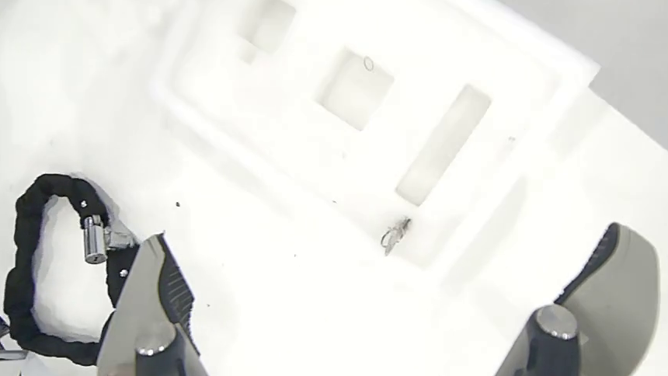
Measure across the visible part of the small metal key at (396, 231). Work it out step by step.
True size ≈ 3.1 cm
Edge pixels: (382, 248), (408, 218)
Size in the image = sqrt((408 - 382)^2 + (248 - 218)^2) = 40 px
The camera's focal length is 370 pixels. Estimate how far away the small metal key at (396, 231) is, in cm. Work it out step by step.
Depth = focal length * true size / size in the image = 370 * 3.1 / 40 = 28.7 cm
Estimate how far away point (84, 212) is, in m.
0.36
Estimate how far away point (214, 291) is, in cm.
37.2
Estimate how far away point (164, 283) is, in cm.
10.1
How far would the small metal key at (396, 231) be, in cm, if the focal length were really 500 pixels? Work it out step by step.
Depth = focal length * true size / size in the image = 500 * 3.1 / 40 = 38.8 cm
